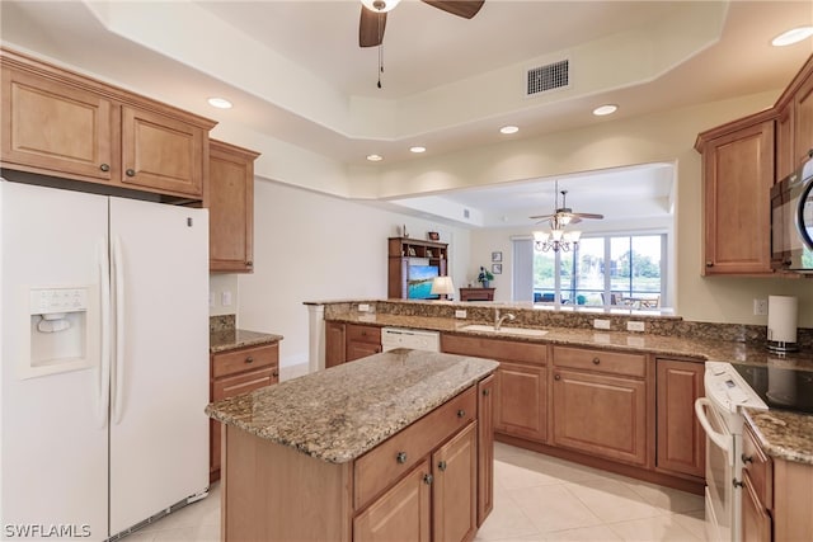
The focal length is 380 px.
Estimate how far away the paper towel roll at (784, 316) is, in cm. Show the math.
Opposite edges: (783, 295), (781, 342)
Real span ≈ 28.6 cm
Span in the image = √((783 - 781)² + (342 - 295)²) = 47 px
Depth = focal length · real span / span in the image = 380 · 28.6 / 47 = 231.2 cm
